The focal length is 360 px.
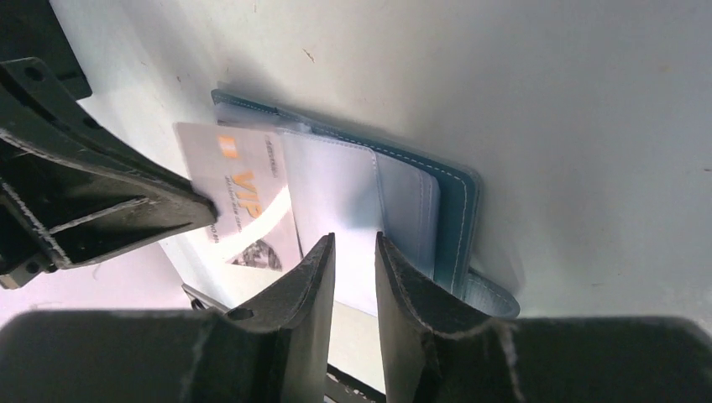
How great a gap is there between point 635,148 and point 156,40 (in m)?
0.26

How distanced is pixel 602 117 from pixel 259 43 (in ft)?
0.43

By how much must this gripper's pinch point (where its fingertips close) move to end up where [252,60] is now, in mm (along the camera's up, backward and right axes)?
(81, -13, -47)

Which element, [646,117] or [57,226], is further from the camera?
[57,226]

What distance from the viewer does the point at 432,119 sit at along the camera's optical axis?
0.359ft

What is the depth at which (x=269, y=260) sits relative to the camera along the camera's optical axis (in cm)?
20.7

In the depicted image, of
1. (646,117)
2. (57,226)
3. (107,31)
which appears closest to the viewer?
(646,117)

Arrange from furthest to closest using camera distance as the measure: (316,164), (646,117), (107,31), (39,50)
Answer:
(39,50), (107,31), (316,164), (646,117)

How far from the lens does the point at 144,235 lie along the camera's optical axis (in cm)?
19.3

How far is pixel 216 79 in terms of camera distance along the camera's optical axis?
19.8cm

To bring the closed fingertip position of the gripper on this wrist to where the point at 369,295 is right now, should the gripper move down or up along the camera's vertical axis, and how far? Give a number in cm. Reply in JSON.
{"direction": "down", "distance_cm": 3.0}

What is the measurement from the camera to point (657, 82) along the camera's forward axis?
0.07 metres

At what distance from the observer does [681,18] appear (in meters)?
0.06

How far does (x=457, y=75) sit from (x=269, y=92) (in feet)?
0.32

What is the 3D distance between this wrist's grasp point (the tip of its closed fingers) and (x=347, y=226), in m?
0.01

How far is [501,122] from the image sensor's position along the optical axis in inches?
3.71

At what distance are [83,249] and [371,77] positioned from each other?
18.0 centimetres

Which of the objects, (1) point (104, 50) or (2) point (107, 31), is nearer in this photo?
(2) point (107, 31)

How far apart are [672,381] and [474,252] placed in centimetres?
9.5

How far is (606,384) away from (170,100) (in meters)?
0.30

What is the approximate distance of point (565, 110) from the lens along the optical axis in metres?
0.08

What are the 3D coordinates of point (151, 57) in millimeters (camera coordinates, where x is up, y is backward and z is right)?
(102, -254, -147)

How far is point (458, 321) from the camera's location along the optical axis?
0.220 feet

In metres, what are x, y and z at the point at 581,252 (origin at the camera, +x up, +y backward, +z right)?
(-0.013, -0.096, 0.059)

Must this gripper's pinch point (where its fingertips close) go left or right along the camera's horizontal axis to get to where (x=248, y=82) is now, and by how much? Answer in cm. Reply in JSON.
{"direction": "left", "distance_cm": 5.2}

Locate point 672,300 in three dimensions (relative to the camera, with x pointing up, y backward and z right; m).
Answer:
(-0.023, -0.085, 0.075)
